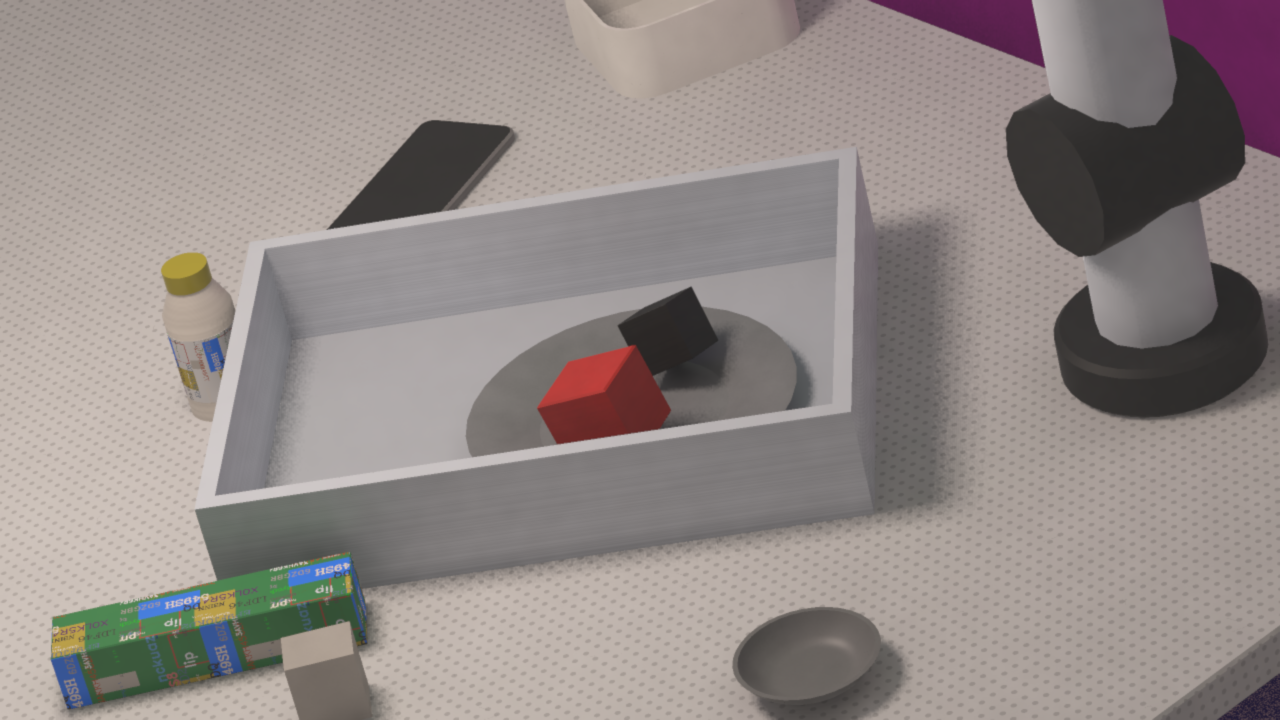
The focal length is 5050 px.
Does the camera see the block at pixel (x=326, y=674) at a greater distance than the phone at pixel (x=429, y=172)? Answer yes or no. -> no
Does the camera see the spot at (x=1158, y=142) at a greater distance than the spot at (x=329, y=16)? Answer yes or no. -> no
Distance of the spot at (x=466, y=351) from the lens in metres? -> 3.24 meters
